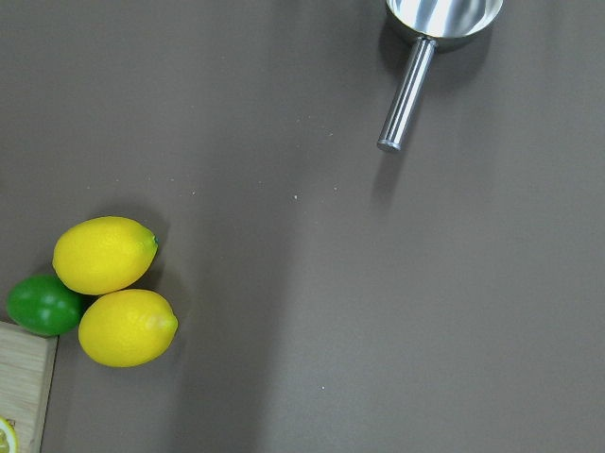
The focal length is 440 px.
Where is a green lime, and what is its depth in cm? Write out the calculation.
Location: (43, 304)
Edges: (16, 285), (74, 327)
Apparent size = sqrt((74 - 16)^2 + (327 - 285)^2) = 72 px
Real size: about 6.3 cm
Depth = focal length * real size / apparent size = 440 * 6.3 / 72 = 38.5 cm
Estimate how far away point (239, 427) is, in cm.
40.6
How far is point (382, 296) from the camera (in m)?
0.39
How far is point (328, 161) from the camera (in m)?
0.40
